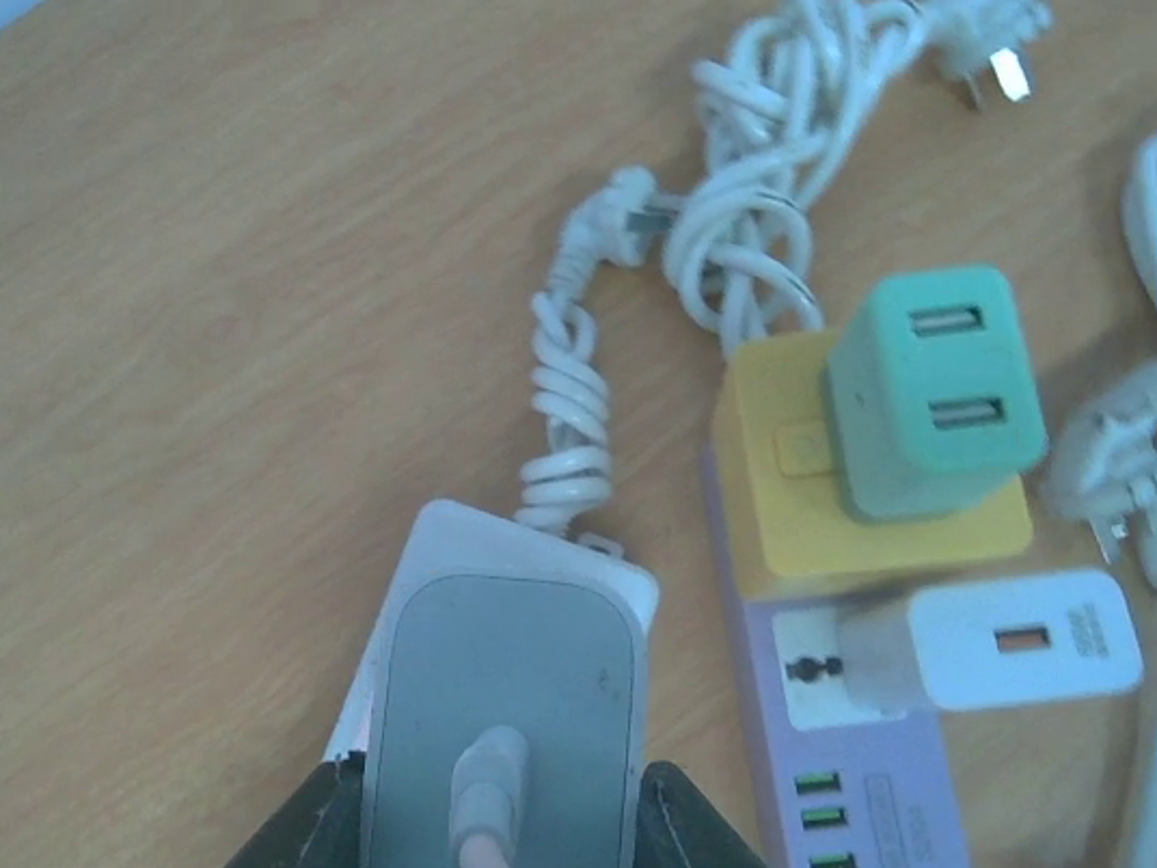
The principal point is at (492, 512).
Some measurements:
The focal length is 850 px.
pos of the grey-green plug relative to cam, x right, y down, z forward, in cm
0.1, 2.5, 7.9

